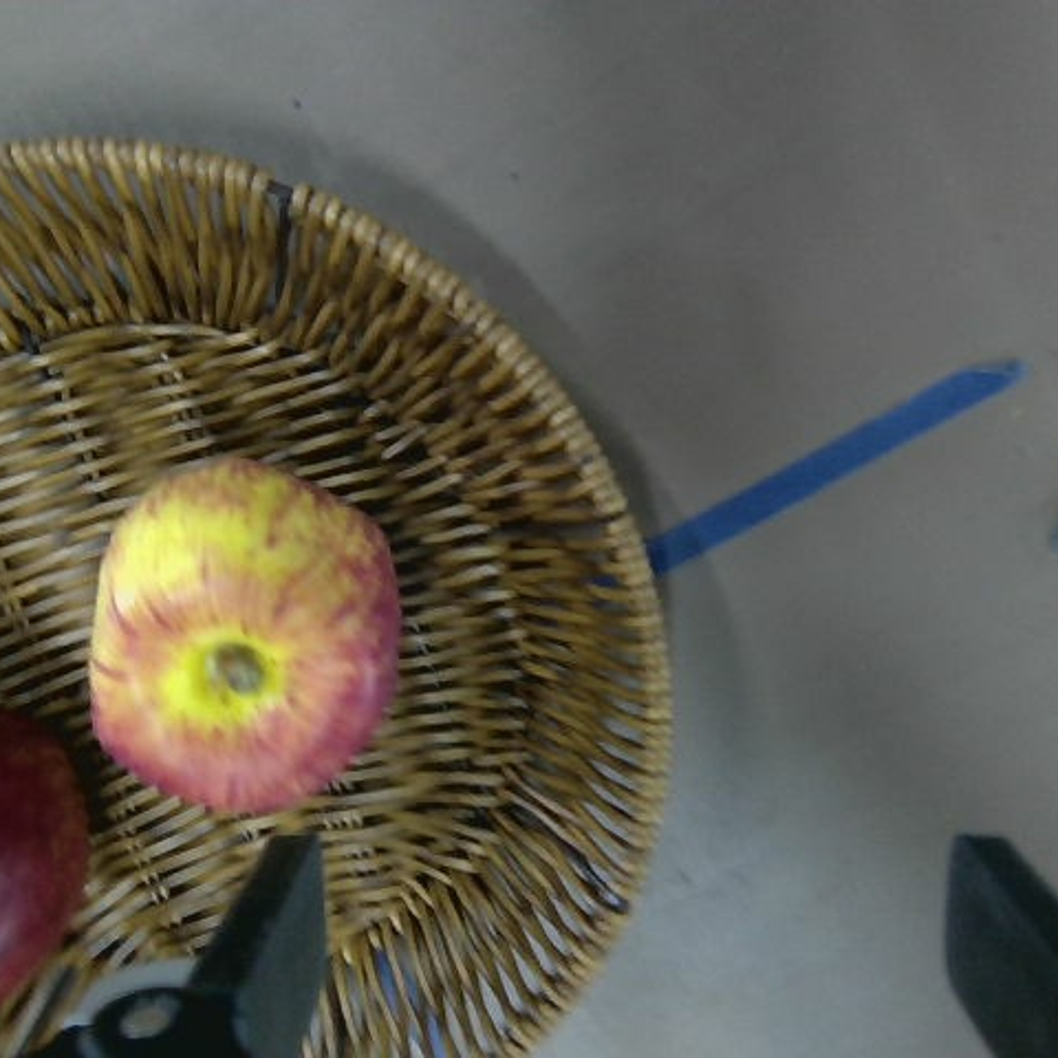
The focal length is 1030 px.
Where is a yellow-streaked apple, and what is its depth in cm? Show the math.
Pixel: (245, 627)
Edge pixels: (225, 810), (268, 465)
Span in pixels = sqrt((268 - 225)^2 + (810 - 465)^2) = 348 px
Actual span: about 7.9 cm
Depth = focal length * actual span / span in pixels = 1030 * 7.9 / 348 = 23.4 cm
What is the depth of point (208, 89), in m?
0.26
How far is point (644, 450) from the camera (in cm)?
27.5
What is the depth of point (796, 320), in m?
0.27
